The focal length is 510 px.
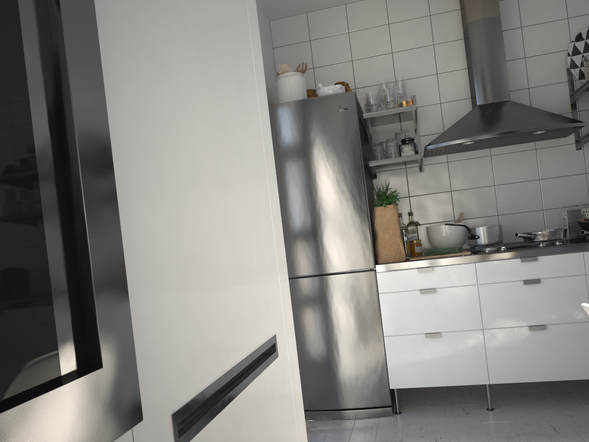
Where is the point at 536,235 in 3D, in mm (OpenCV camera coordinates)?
(1308, -32, 2756)

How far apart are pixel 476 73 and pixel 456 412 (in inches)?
77.8

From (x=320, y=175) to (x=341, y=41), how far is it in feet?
3.90

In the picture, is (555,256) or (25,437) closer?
(25,437)

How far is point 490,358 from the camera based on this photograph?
8.78 ft

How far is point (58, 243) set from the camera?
426mm

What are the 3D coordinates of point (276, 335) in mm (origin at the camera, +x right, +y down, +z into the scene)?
(-36, 190, 1021)

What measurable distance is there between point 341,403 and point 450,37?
239 cm

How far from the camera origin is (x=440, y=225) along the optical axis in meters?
3.08

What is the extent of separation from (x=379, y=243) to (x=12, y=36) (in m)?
2.57

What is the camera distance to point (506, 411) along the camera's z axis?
2674 mm

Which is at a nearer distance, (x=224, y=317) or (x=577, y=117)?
(x=224, y=317)

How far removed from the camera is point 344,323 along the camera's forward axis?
2.82m

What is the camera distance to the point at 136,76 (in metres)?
0.59

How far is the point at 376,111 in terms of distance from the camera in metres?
3.00

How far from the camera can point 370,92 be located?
9.98 feet

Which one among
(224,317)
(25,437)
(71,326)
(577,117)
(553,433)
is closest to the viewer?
(25,437)

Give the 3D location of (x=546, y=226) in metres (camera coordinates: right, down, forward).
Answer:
(1.58, -0.09, 3.20)

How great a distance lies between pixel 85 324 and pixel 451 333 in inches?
99.4

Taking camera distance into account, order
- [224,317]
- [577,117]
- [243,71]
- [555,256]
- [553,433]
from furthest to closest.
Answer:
[577,117] > [555,256] > [553,433] > [243,71] > [224,317]

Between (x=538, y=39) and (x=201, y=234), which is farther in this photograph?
(x=538, y=39)

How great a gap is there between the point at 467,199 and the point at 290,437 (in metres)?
2.62

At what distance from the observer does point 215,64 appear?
0.85m
